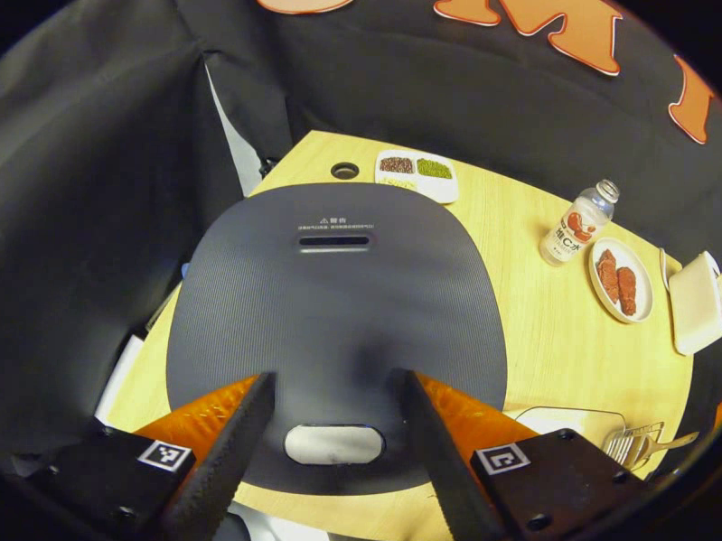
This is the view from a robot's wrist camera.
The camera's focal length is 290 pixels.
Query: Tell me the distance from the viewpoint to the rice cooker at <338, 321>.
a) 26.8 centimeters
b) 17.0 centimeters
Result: b
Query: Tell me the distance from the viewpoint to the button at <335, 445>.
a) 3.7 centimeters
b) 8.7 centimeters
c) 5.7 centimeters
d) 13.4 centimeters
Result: d
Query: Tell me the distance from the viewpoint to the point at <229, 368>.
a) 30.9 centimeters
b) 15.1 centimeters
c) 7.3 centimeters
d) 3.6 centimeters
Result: b
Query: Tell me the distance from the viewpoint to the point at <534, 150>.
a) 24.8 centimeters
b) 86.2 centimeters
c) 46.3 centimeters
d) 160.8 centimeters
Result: c
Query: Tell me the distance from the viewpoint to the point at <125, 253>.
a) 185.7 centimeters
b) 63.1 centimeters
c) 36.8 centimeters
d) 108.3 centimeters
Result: b
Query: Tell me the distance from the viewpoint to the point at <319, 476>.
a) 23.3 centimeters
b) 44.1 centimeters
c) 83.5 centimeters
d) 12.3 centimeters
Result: d
